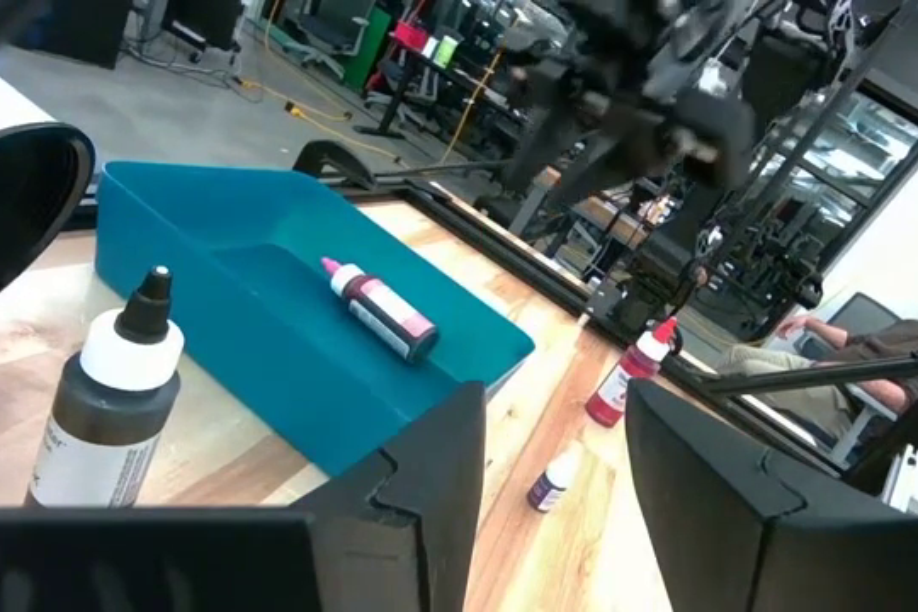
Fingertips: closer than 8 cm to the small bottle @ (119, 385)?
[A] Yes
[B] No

[B] No

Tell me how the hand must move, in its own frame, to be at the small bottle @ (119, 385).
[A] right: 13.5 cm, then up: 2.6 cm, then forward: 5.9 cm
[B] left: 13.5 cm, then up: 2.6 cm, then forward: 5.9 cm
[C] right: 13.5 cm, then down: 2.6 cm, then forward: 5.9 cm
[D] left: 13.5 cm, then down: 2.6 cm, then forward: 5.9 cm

[D] left: 13.5 cm, then down: 2.6 cm, then forward: 5.9 cm

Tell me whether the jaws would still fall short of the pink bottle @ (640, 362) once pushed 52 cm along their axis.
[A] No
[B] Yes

[A] No

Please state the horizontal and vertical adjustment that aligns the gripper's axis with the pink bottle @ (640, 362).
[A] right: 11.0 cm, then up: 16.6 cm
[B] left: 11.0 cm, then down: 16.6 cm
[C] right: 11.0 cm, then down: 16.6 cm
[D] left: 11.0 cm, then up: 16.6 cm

[C] right: 11.0 cm, then down: 16.6 cm

